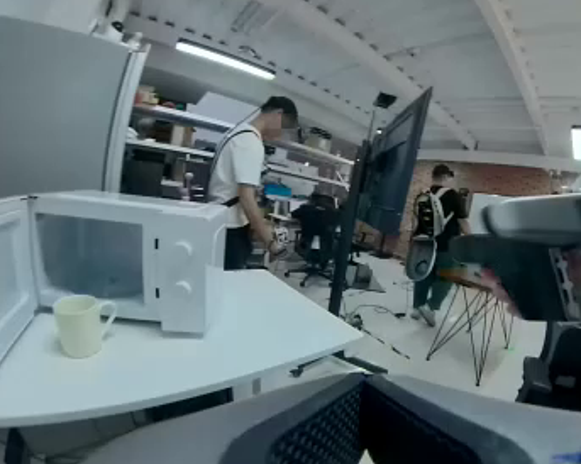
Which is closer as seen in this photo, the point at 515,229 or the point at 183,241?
the point at 515,229

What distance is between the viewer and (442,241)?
7.150ft

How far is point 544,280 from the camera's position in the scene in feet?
0.40

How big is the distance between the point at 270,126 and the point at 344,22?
75.78 inches

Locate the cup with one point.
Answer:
(80,322)

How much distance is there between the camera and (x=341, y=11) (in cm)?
216.1

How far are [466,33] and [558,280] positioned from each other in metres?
2.92

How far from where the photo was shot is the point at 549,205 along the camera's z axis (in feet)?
0.36

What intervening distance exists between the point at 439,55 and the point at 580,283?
3271 millimetres

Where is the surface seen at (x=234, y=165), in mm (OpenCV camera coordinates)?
(-308, -355, 1431)

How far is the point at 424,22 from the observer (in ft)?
6.16

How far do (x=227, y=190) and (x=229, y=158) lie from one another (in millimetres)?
176

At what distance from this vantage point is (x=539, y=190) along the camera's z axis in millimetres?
3067

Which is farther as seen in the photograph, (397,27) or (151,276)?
(397,27)

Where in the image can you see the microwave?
(124, 261)

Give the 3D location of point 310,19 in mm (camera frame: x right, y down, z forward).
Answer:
(37, -2136, 2240)

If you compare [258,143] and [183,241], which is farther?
[258,143]

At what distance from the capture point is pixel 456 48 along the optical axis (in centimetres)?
199.2

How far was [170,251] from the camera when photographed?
524 mm
